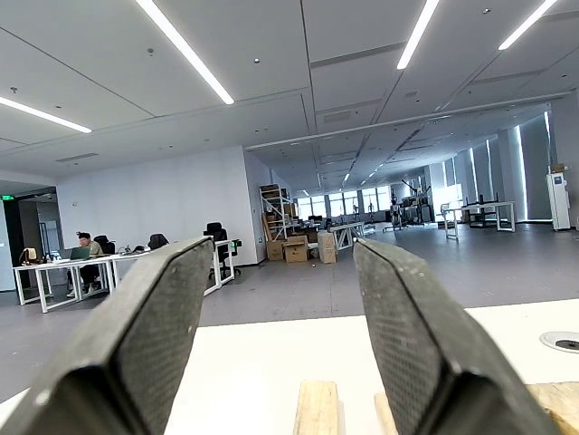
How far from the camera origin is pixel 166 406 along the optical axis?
0.066 metres

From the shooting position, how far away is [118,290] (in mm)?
61

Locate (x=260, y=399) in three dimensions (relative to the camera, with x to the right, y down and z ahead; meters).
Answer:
(-0.030, 0.174, 0.286)

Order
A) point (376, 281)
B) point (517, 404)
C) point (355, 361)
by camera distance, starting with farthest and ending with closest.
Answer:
1. point (355, 361)
2. point (376, 281)
3. point (517, 404)

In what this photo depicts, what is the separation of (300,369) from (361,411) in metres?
0.096

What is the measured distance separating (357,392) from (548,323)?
0.294 metres

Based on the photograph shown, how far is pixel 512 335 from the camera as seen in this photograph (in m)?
0.348

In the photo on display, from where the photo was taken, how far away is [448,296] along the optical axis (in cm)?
5.9

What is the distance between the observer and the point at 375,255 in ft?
0.255

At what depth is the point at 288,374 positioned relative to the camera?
32.2 cm

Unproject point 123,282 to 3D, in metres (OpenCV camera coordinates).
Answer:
(-0.038, 0.012, 0.063)

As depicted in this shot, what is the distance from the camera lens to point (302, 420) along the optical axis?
230mm

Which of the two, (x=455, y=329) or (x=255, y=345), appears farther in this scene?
(x=255, y=345)

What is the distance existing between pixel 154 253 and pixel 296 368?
310mm

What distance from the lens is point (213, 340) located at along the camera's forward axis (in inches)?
17.67

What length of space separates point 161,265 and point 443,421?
68 mm

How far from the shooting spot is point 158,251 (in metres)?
0.074

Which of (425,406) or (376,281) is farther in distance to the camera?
(376,281)

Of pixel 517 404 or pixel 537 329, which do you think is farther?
pixel 537 329

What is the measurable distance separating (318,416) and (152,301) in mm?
230

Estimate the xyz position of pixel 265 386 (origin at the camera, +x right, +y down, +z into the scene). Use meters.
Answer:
(-0.026, 0.172, 0.305)

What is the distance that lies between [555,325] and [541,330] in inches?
1.04

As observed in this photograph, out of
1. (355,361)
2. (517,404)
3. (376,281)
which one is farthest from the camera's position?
(355,361)
